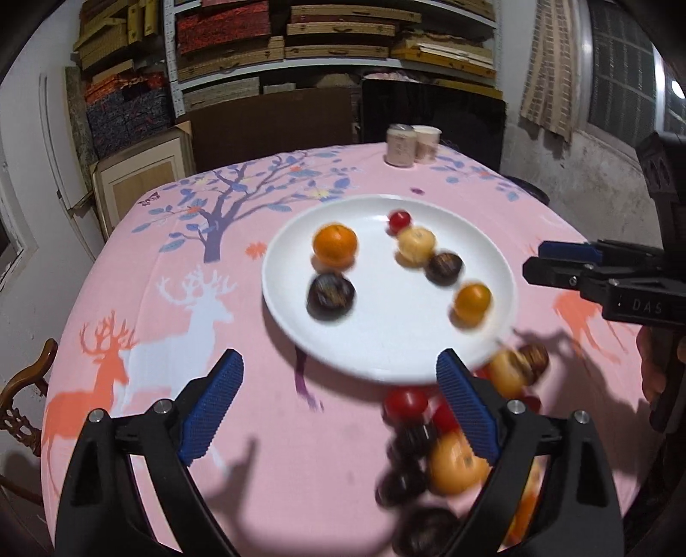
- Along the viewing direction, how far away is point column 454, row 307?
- 223 mm
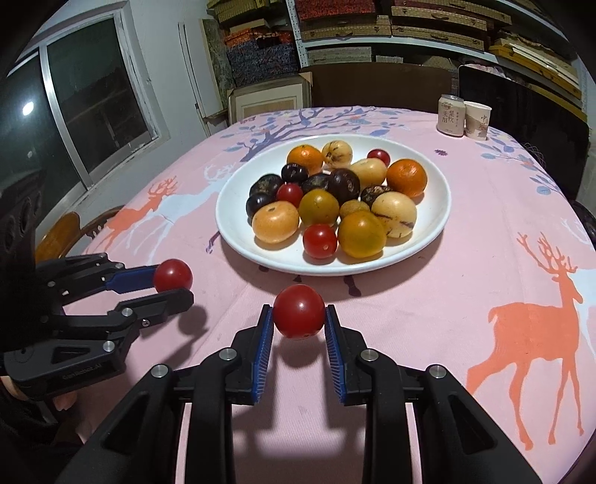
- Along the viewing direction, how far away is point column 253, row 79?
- 1298 mm
